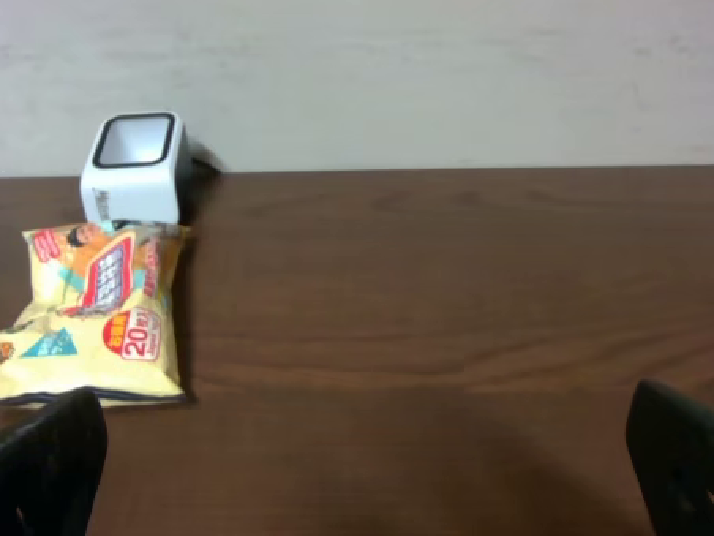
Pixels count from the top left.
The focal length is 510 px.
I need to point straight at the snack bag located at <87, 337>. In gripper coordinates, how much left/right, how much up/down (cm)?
left 16.0, down 10.1
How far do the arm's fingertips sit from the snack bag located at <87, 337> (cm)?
26.0
